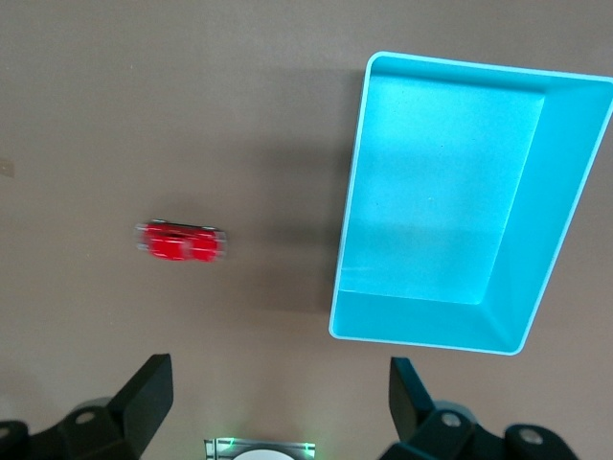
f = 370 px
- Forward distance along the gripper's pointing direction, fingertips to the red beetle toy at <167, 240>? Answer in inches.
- 13.3 in
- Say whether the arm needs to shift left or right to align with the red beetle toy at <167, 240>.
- Left
